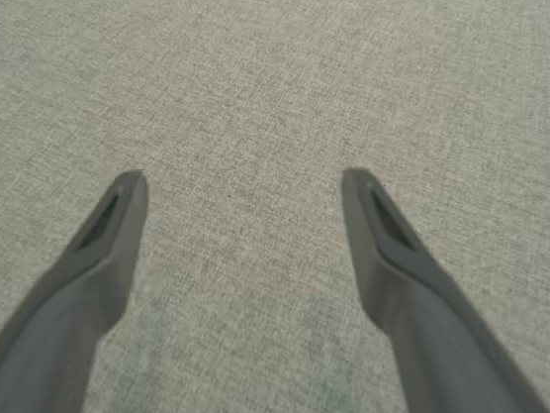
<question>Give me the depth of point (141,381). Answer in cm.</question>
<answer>13.9 cm from the camera.</answer>
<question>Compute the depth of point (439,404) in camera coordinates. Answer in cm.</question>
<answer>Estimated at 7.4 cm.</answer>
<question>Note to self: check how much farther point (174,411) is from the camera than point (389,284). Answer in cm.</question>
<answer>Depth difference is 4.6 cm.</answer>
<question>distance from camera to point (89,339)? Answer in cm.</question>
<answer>It's 7.8 cm away.</answer>
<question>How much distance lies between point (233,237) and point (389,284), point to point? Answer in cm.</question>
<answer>About 7.7 cm, straight-line.</answer>
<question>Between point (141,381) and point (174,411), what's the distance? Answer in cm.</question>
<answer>Roughly 1.2 cm.</answer>
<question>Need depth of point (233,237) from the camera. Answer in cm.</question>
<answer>Around 16.0 cm.</answer>
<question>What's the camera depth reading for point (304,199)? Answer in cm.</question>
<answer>Close to 16.8 cm.</answer>
